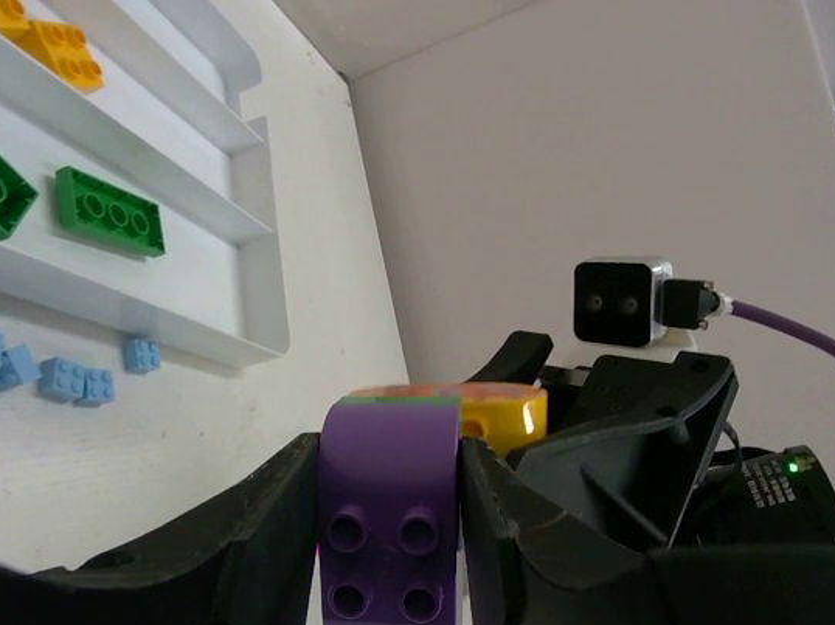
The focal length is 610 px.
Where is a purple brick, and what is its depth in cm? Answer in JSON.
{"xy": [387, 500], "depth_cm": 13.4}
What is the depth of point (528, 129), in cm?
77.1
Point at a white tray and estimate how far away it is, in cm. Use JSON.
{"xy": [208, 298], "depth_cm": 41.0}
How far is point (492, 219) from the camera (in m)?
0.781
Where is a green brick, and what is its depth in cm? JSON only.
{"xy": [98, 210], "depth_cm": 31.9}
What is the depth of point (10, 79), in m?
0.279
